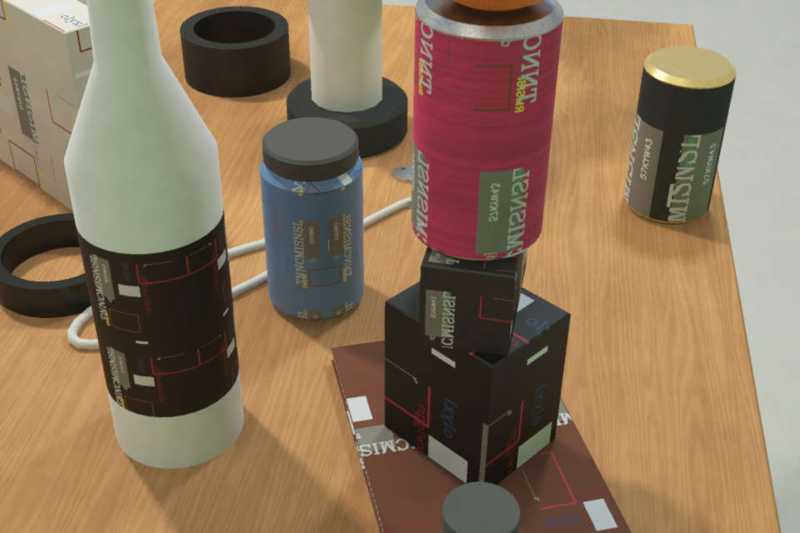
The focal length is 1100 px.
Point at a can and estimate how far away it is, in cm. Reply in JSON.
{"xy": [678, 133], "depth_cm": 80.0}
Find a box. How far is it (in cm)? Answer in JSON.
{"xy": [475, 390], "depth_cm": 56.8}
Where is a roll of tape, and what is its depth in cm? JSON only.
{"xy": [41, 293], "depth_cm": 73.4}
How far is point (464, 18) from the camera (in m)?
0.472
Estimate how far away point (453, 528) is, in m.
0.419
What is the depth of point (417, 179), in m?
0.528
